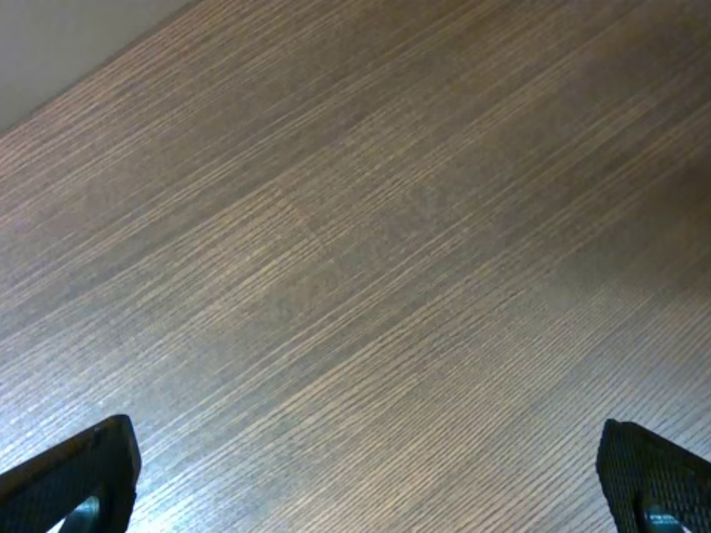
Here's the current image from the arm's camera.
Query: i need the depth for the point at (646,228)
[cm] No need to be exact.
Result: 28 centimetres
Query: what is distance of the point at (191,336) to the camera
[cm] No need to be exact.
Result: 29 centimetres
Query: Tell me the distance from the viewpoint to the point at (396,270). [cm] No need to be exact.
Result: 29 centimetres
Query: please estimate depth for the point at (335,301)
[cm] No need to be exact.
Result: 29 centimetres
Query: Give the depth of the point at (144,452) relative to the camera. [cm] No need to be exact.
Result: 28 centimetres
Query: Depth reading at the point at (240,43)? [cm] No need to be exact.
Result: 32 centimetres
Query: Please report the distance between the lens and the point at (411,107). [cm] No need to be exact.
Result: 31 centimetres
